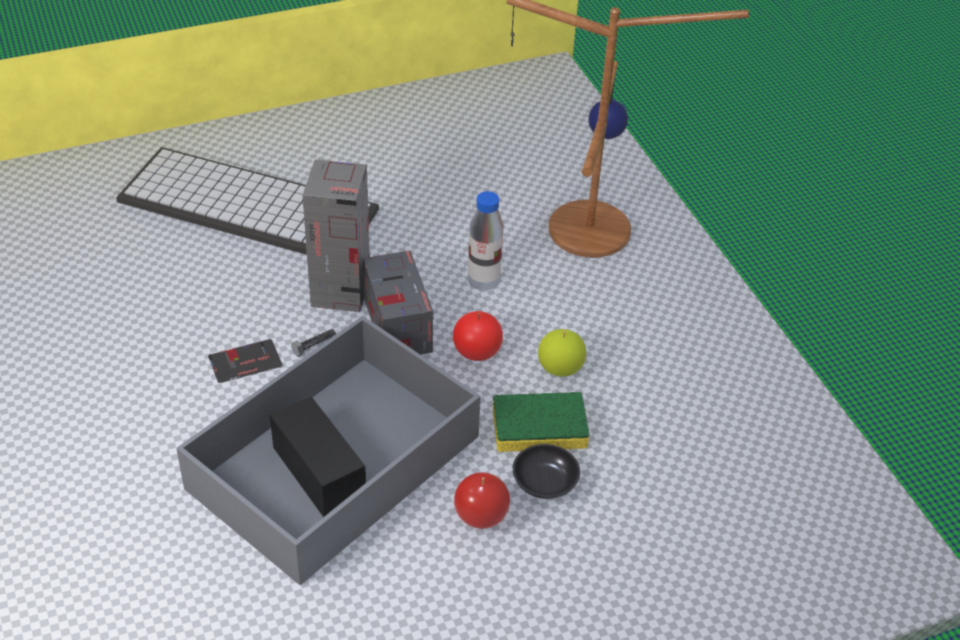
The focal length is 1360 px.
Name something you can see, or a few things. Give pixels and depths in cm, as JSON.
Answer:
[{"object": "bolt", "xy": [311, 342], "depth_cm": 176.6}, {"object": "box", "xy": [316, 454], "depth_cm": 156.5}]

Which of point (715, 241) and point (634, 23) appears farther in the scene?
point (715, 241)

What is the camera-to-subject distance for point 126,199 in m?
1.962

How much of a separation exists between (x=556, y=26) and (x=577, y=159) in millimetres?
296

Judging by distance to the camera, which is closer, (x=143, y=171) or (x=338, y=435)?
(x=338, y=435)

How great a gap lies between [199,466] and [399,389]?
29.9 centimetres

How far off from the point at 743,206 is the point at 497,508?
1785mm

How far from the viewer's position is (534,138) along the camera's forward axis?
2121 millimetres

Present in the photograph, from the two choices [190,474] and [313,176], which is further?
[313,176]

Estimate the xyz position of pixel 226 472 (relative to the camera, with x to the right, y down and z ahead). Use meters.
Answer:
(-0.303, 0.182, 1.620)

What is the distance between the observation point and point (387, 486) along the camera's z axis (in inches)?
61.25

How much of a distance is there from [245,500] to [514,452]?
34.4 cm

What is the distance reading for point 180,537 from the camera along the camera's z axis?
1554mm

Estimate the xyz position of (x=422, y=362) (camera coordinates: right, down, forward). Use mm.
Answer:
(-71, 52, 1666)

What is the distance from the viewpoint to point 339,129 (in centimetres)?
212.1

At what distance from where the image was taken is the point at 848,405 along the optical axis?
2716 millimetres

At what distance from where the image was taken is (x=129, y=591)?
4.919 ft

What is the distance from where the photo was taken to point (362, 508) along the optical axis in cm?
153.5
